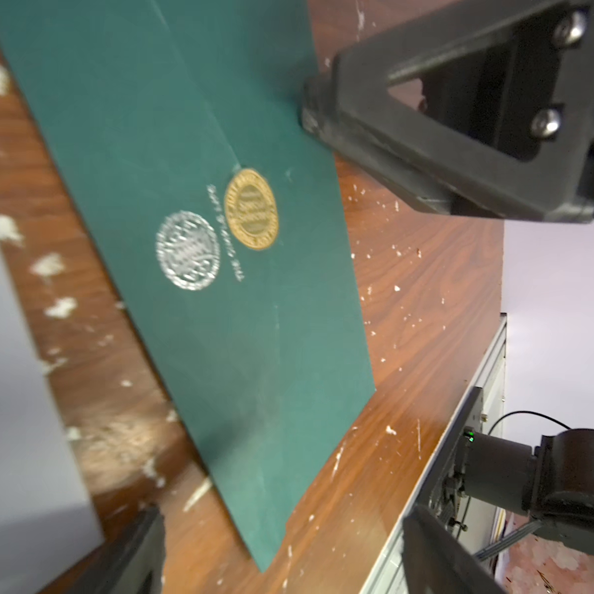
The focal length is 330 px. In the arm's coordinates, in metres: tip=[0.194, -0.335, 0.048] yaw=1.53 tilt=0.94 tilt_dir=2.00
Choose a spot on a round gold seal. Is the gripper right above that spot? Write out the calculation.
Round gold seal: pixel (248, 199)
Where the gripper would land: (217, 478)
Offset right in the image ≈ 0.011 m
Offset up in the image ≈ 0.087 m
Image right, in the arm's axes = (cos(yaw), sin(yaw)) = (cos(1.53), sin(1.53)) = (0.041, 0.999)
Image up, in the arm's axes = (-sin(yaw), cos(yaw)) = (-0.999, 0.041)
Move = offset right × image right + offset up × image up = 0.011 × (0.041, 0.999) + 0.087 × (-0.999, 0.041) = (-0.086, 0.015) m
Target = tip + move = (0.194, -0.335) + (-0.086, 0.015) = (0.108, -0.320) m
Distance to move = √((-0.086)² + 0.015²) = 0.087 m
Lined up (within 0.02 m)? 0.087 ≥ 0.02, so no
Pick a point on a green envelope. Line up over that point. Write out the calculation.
Green envelope: pixel (159, 87)
Where the gripper would land: (217, 478)
Offset right in the image ≈ -0.019 m
Offset up in the image ≈ 0.107 m
Image right, in the arm's axes = (cos(yaw), sin(yaw)) = (cos(1.53), sin(1.53)) = (0.041, 0.999)
Image up, in the arm's axes = (-sin(yaw), cos(yaw)) = (-0.999, 0.041)
Move = offset right × image right + offset up × image up = -0.019 × (0.041, 0.999) + 0.107 × (-0.999, 0.041) = (-0.108, -0.015) m
Target = tip + move = (0.194, -0.335) + (-0.108, -0.015) = (0.086, -0.350) m
Distance to move = √((-0.108)² + (-0.015)²) = 0.109 m
Lined up to begin with (within 0.02 m)? 0.109 ≥ 0.02, so no
